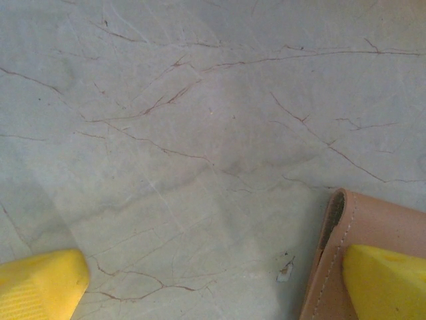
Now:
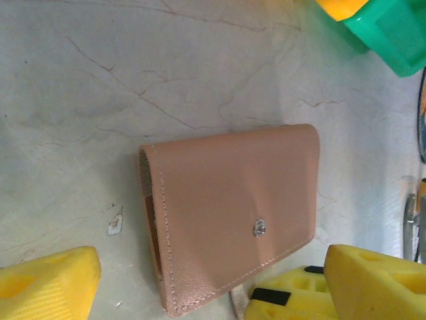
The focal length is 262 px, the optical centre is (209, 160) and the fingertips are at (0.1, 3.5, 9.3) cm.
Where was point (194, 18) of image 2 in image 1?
[404, 54]
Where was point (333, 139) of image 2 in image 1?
out of view
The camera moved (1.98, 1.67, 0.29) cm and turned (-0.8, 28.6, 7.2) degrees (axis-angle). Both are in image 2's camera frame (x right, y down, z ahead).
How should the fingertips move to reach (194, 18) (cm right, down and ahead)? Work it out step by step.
Same point in image 1: (404, 54)
Lens distortion: small
With the camera's turn undone = (404, 54) rotated by (0.8, -28.6, -7.2) degrees = (235, 57)
Disparity in x = 235 − 194 = 41 px
Pixels from centre = 235 − 209 = 26 px
Depth = (focal length × move right − pixels from centre × move ahead) ÷ disparity = (262 × 1.98 − 26 × 0.29) ÷ 41 = (518.76 − 7.54) ÷ 41 = 511.22 ÷ 41 = 12.5 cm
Right of the camera = (x − centre x) × depth ÷ focal length = (194 − 209) × 12.5 ÷ 262 = -0.7 cm
Down from the camera = (y − centre y) × depth ÷ focal length = (18 − 160) × 12.5 ÷ 262 = -6.8 cm
From the fingertips = (right, down, depth) − fingertips = (-0.7, -6.8, 12.5) − (0.1, 3.5, 9.3) = (-0.8, -10.3, 3.2) cm
Between the fingers? no
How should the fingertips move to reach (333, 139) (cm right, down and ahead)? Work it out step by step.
Same point in image 1: out of view, so can't triangulate
Depth ≈ 21.2 cm
Right of the camera = (x − centre x) × depth ÷ focal length = (333 − 209) × 21.2 ÷ 262 = 10.0 cm
Down from the camera = (y − centre y) × depth ÷ focal length = (139 − 160) × 21.2 ÷ 262 = -1.7 cm
From the fingertips = (right, down, depth) − fingertips = (10.0, -1.7, 21.2) − (0.1, 3.5, 9.3) = (9.9, -5.2, 11.9) cm
Between the fingers? no
